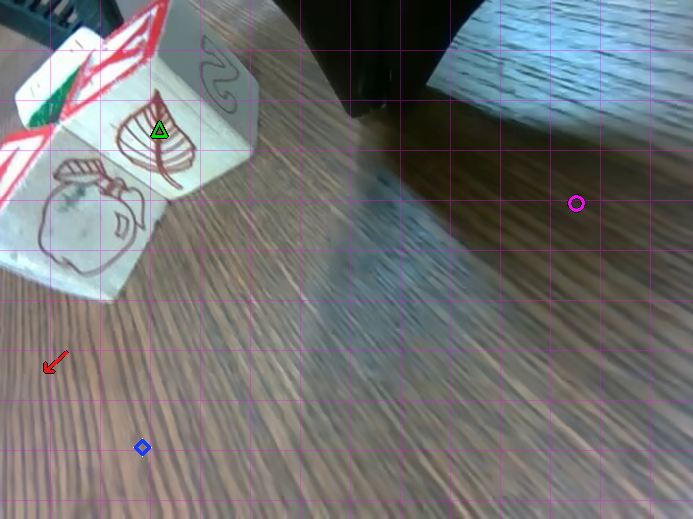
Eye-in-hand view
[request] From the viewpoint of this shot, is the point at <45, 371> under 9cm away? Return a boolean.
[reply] False
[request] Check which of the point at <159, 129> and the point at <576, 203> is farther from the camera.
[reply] point at <159, 129>
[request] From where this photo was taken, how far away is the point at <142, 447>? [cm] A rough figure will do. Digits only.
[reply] 9
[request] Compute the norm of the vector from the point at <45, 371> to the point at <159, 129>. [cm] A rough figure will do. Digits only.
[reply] 6
